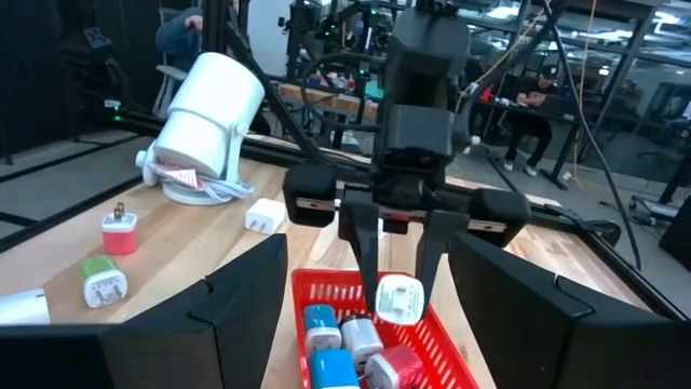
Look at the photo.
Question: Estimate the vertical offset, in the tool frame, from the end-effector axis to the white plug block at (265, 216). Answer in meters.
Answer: The up/down offset of the white plug block at (265, 216) from the tool axis, in the end effector's frame, is 0.130 meters down.

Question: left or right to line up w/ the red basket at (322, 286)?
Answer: Left!

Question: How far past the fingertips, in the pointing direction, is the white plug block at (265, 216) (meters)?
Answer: The white plug block at (265, 216) is 0.309 meters ahead.

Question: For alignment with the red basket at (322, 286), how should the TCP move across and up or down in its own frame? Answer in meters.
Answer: In the end effector's frame, pointing the fingers straight at the red basket at (322, 286) calls for a shift of 0.030 meters left and 0.135 meters down.

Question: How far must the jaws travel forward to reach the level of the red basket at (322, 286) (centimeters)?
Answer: I'd say 16.9 centimeters.

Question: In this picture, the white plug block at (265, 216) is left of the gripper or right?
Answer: Left, that's it.

